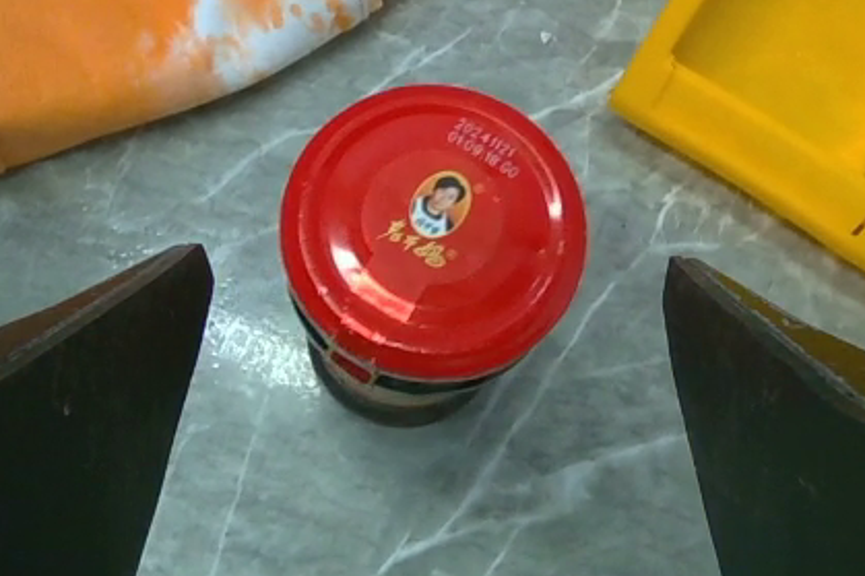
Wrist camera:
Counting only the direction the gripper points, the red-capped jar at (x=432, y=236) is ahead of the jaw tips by 2 centimetres.
